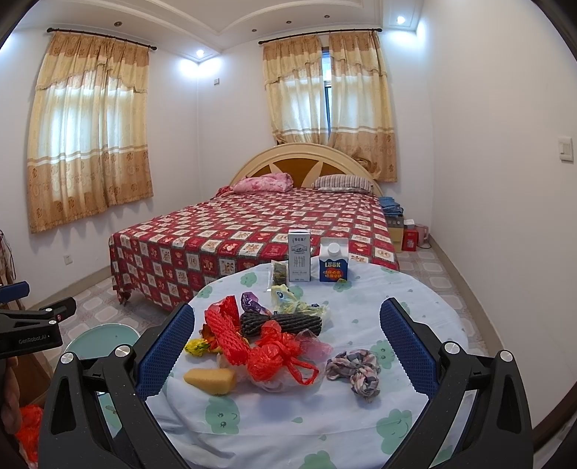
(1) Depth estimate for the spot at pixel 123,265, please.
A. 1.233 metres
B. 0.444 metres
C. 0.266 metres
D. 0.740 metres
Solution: A
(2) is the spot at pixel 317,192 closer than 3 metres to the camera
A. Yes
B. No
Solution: A
